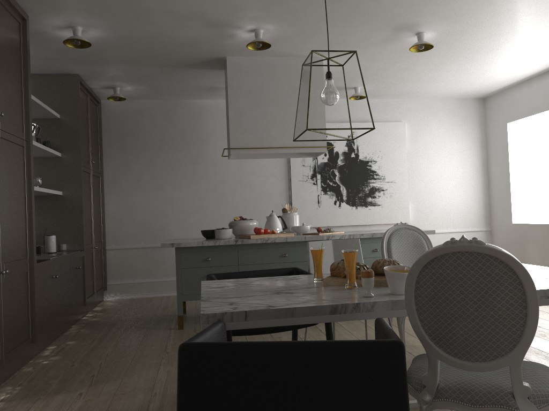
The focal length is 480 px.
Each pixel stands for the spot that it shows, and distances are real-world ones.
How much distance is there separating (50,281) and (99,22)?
6.45 feet

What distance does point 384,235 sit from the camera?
3.14 metres

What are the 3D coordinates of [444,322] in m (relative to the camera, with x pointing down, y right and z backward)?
(0.35, 0.50, -1.40)

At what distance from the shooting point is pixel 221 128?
19.3 feet

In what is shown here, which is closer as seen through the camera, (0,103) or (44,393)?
(44,393)

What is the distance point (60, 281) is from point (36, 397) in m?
1.48

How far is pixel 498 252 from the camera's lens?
1.28m

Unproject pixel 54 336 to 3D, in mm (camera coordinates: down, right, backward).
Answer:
(1030, -1722, -3720)

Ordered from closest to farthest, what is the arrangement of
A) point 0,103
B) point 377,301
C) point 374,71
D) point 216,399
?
1. point 216,399
2. point 377,301
3. point 0,103
4. point 374,71

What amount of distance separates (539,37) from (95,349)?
4.46m

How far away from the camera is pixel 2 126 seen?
9.33 ft

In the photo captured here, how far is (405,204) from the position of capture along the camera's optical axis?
617cm

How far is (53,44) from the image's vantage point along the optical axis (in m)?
3.86

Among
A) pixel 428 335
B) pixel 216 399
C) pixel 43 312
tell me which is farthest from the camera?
pixel 43 312

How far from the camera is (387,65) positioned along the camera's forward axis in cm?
478

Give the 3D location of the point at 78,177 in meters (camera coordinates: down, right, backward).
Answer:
(-0.27, -1.90, -4.61)

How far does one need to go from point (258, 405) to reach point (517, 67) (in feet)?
16.7

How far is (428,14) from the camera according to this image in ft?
11.7

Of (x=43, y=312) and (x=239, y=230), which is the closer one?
(x=43, y=312)

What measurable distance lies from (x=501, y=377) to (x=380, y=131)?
4.97 m

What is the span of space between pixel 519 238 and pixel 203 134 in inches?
160

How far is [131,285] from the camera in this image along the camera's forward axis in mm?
5642

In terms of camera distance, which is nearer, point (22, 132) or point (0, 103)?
point (0, 103)
